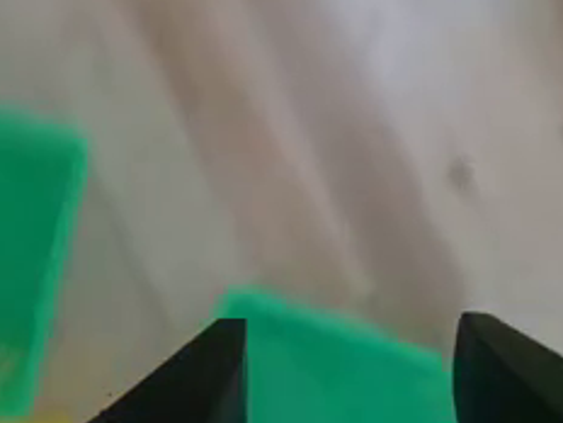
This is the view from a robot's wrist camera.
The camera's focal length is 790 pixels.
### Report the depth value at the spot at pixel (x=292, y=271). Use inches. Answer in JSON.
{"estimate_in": 13.9}

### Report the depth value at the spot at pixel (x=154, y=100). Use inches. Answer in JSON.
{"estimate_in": 13.5}

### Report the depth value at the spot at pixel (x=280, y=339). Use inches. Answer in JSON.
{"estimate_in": 13.9}

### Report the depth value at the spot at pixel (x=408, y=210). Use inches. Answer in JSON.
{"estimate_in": 14.0}

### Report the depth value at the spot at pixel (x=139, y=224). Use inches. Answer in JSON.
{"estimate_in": 13.7}

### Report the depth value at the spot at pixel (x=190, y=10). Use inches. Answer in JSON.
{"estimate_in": 13.4}

